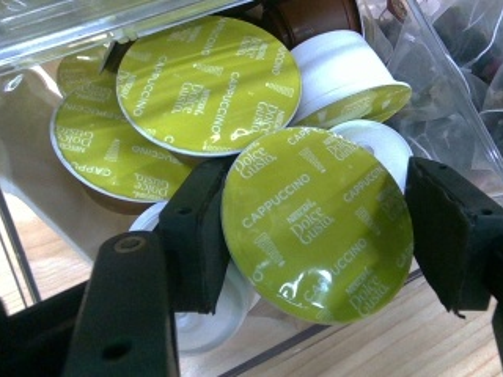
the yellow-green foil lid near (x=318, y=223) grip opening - 4 cm
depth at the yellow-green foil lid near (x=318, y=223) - 8 cm
